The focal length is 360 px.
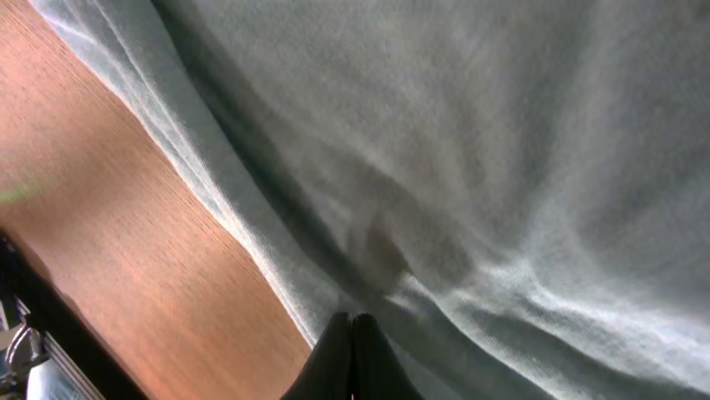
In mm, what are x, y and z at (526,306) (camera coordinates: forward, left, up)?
(87, -43, -26)

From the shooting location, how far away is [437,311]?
0.102 m

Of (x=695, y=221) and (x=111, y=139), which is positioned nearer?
(x=695, y=221)

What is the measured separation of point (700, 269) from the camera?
0.064 meters

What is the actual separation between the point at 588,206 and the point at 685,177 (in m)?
0.015

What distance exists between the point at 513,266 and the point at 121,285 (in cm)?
24.0

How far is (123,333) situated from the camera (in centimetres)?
26.3

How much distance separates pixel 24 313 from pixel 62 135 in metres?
0.232

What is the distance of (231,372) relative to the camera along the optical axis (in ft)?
0.642

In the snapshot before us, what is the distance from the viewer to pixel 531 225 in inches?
3.08

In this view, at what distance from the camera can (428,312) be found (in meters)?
0.104

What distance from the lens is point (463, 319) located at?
0.321ft

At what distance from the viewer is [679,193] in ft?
0.204

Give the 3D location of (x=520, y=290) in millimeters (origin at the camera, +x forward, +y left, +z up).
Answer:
(86, -41, -22)

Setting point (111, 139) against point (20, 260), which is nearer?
point (111, 139)

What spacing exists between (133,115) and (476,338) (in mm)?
155

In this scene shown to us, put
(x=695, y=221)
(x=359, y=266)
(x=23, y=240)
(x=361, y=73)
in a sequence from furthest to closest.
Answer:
1. (x=23, y=240)
2. (x=359, y=266)
3. (x=361, y=73)
4. (x=695, y=221)
